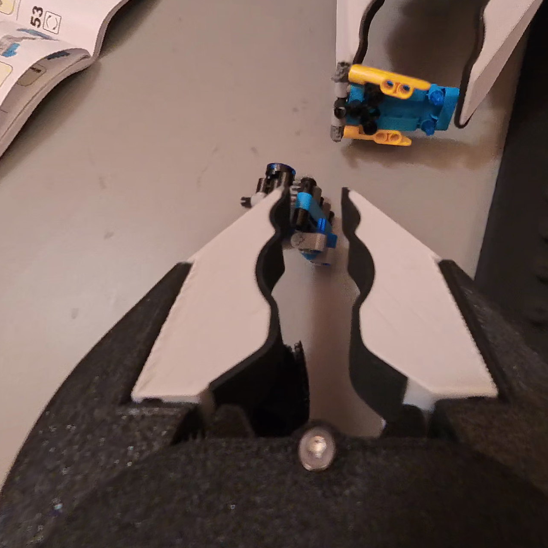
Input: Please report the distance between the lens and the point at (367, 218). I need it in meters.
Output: 0.108
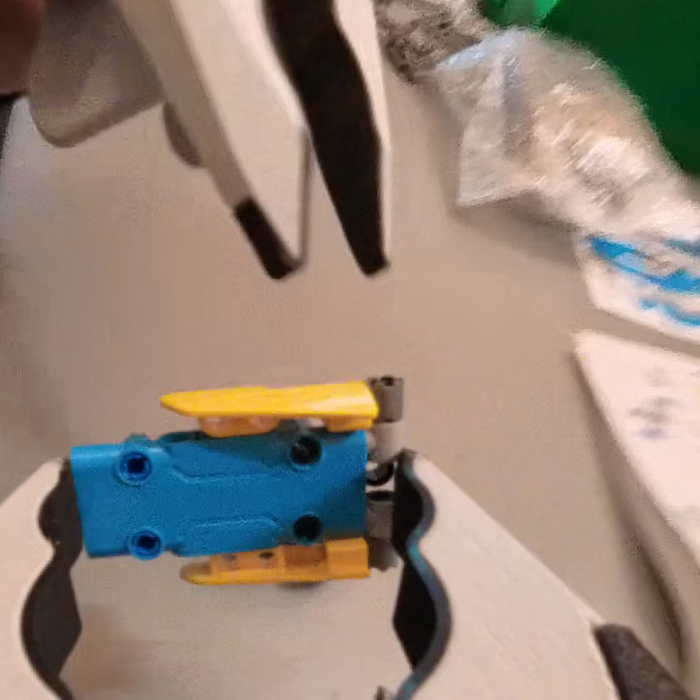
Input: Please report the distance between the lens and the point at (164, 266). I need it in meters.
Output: 0.292
